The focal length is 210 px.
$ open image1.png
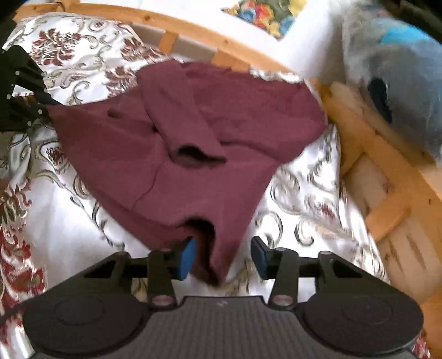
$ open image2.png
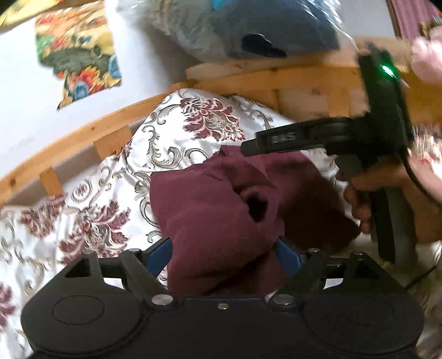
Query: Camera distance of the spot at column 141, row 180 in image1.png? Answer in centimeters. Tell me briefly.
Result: Close to 20.8 cm.
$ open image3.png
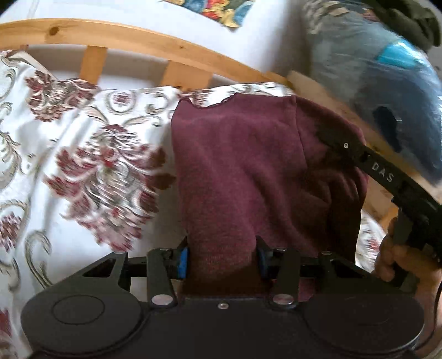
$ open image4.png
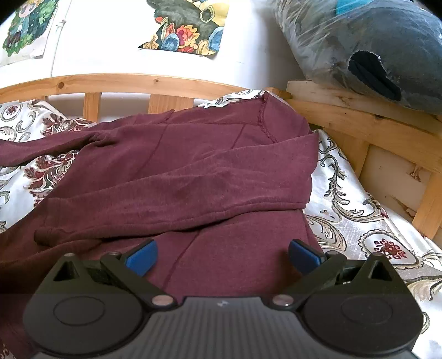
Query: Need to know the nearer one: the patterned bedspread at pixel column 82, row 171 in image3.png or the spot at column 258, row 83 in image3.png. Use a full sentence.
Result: It's the patterned bedspread at pixel column 82, row 171 in image3.png.
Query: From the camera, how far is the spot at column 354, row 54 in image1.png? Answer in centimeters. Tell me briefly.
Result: 34.6 cm or so.
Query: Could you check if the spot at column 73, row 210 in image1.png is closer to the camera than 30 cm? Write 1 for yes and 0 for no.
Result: 1
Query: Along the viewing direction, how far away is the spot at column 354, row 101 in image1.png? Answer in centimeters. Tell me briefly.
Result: 45.0 cm or so.
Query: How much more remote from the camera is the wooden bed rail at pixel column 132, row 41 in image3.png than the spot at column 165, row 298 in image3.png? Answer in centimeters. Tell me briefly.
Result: About 24.5 cm.
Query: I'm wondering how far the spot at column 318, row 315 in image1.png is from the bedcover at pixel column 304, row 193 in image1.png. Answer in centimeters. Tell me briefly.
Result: About 28.0 cm apart.
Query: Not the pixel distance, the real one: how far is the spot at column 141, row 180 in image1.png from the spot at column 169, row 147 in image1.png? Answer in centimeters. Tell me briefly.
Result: Straight line: 8.2 cm.
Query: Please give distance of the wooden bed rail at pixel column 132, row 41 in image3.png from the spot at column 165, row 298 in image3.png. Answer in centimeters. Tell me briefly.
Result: Somewhere around 44.5 cm.
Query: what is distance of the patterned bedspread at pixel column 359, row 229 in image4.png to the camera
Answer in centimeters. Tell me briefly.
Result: That's 20.3 cm.
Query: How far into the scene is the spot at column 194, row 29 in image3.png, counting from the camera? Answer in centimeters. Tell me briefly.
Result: Somewhere near 40.1 cm.
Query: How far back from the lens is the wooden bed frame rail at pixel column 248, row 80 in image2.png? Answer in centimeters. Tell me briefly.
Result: It's about 49.7 cm away.
